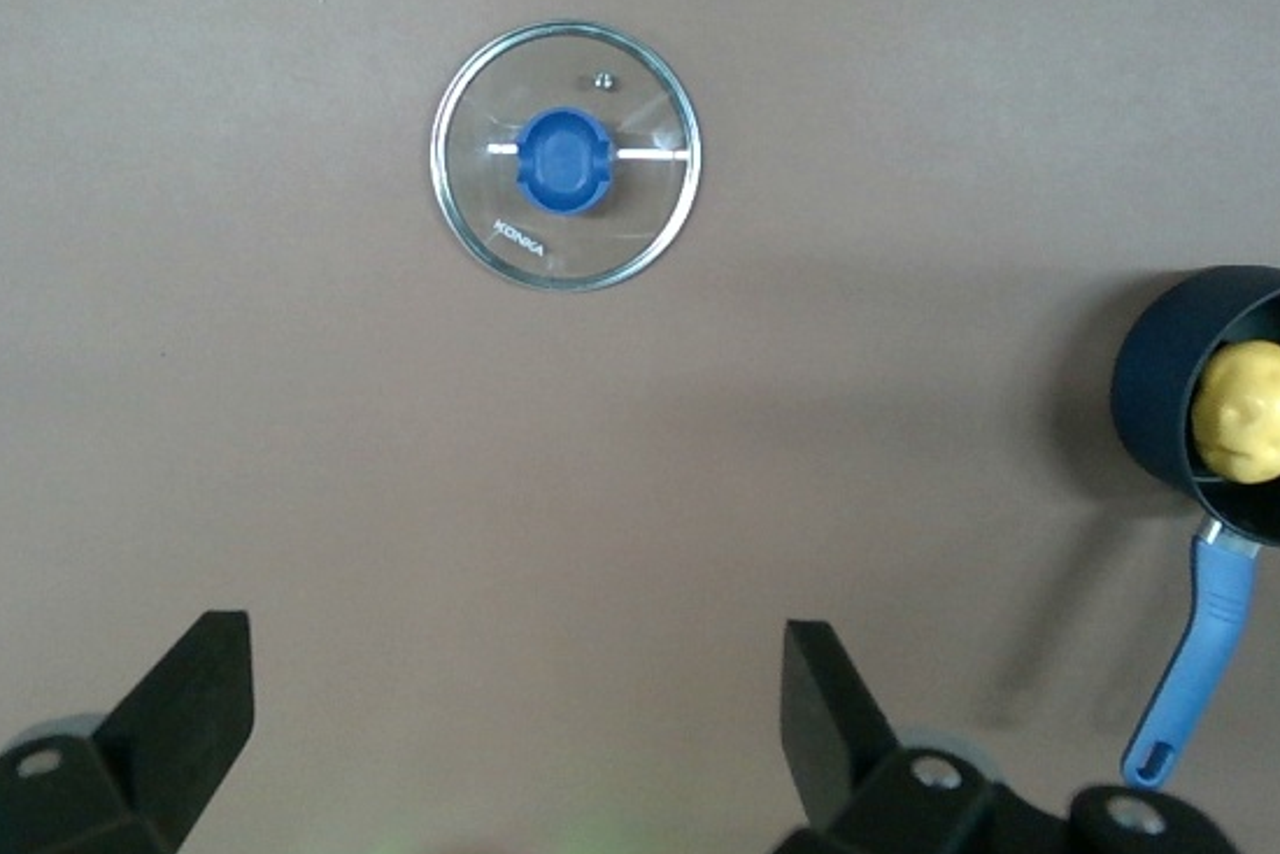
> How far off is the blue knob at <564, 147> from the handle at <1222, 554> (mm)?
477 mm.
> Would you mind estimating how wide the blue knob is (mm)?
55 mm.
